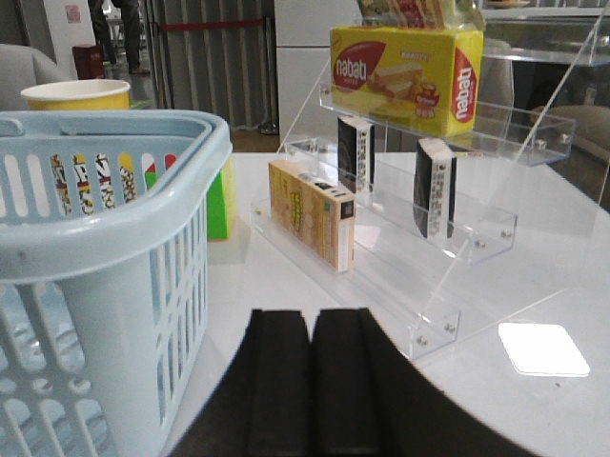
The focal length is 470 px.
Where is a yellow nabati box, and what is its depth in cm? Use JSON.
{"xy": [412, 78], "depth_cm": 46.1}
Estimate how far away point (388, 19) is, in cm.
52.8
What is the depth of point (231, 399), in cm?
8.1
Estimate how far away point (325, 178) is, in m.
0.526
